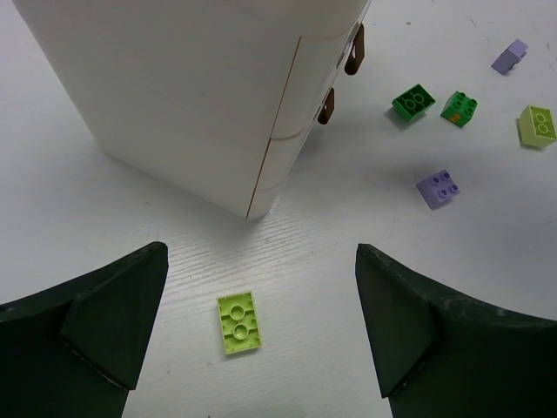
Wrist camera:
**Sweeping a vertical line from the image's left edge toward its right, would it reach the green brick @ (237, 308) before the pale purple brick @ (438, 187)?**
yes

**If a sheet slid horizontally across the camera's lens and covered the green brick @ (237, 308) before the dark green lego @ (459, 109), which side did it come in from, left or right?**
left

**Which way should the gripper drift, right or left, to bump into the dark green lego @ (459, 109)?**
right

